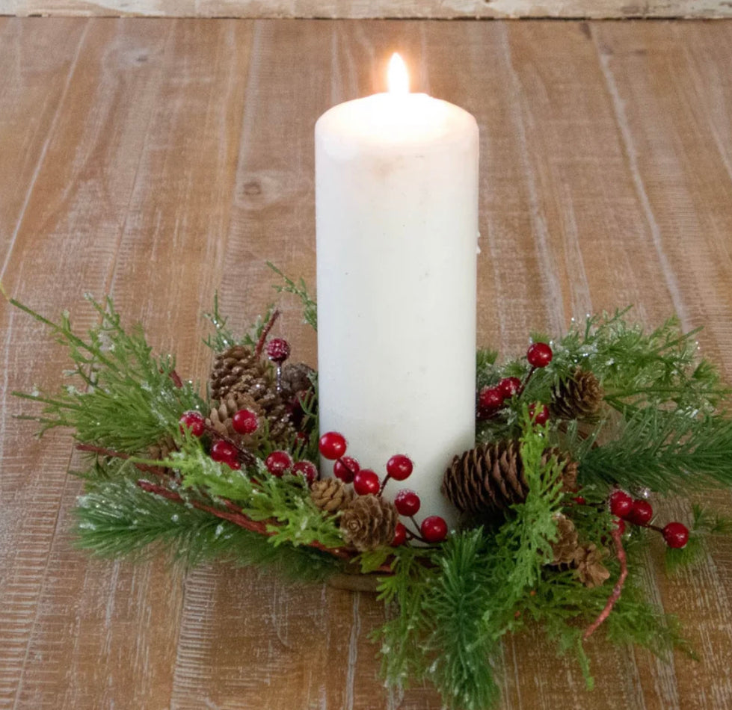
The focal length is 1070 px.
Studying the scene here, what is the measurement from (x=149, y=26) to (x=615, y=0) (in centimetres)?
62

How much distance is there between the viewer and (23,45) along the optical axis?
134 centimetres

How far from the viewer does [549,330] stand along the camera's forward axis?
2.74 feet

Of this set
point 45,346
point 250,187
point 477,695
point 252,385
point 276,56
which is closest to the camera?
point 477,695

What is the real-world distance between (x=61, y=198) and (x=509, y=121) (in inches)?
19.0

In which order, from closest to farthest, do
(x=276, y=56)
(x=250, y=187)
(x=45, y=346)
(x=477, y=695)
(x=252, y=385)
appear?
(x=477, y=695)
(x=252, y=385)
(x=45, y=346)
(x=250, y=187)
(x=276, y=56)

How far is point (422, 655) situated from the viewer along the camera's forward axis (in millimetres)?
475

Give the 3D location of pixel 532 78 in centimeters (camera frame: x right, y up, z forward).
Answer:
(20, 33, 126)

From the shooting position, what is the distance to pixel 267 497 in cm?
47

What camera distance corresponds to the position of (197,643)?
21.0 inches

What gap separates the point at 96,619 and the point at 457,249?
0.27 m

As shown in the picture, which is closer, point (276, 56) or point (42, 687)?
point (42, 687)

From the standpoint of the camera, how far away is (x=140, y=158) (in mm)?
1104

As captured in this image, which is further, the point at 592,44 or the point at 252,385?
the point at 592,44

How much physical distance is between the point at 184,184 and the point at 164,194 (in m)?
0.03

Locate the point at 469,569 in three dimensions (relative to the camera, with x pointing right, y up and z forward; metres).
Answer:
(0.05, -0.10, 0.49)

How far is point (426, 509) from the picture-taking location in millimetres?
551

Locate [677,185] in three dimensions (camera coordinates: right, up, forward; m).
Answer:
(0.31, 0.17, 1.05)

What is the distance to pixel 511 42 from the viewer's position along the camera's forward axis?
1.35 m

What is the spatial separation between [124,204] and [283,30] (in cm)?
45

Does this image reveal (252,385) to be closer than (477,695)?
No

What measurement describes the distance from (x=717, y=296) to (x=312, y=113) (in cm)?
51

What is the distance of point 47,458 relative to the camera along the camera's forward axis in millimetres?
680
